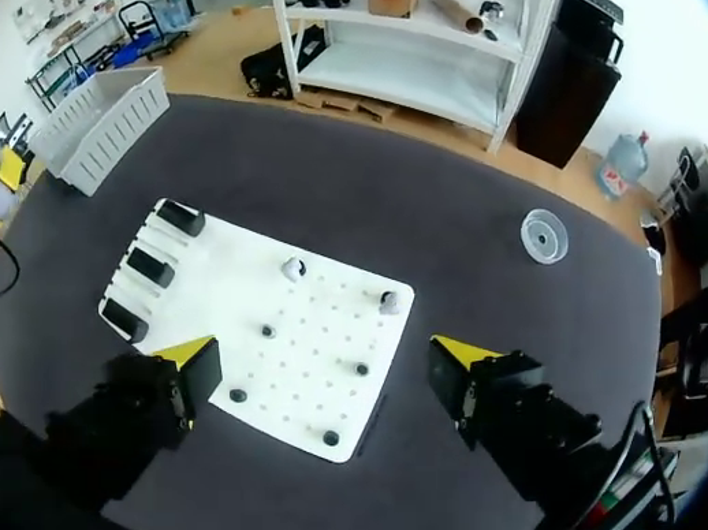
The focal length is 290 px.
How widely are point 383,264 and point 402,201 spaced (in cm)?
7.2

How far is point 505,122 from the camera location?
1.087 metres

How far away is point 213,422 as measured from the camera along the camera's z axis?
201 millimetres

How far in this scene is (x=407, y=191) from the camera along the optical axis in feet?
0.950

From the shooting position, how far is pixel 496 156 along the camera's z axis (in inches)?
50.32

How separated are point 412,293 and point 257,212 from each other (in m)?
0.170

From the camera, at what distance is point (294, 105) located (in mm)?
1428

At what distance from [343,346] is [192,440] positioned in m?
0.166

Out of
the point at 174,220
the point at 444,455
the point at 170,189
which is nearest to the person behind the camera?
the point at 444,455

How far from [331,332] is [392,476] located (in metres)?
0.136

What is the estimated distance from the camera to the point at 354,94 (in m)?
1.396

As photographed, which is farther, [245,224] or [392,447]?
[245,224]

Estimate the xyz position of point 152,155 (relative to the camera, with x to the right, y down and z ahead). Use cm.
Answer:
(-29.0, -15.5, 32.1)

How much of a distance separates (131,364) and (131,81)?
0.582 m

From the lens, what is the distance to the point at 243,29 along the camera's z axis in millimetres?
1980

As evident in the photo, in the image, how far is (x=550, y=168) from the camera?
1.262m

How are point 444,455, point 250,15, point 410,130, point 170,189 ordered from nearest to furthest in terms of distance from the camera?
point 444,455, point 170,189, point 410,130, point 250,15

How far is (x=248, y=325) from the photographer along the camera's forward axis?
230 millimetres

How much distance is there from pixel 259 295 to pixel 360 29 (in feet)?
6.036

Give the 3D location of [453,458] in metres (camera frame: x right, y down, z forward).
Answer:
(0.085, 0.164, 0.193)

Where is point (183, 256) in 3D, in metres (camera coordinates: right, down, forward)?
(-0.169, -0.006, 0.254)

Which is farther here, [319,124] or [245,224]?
[319,124]

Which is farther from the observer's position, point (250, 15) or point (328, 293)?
point (250, 15)
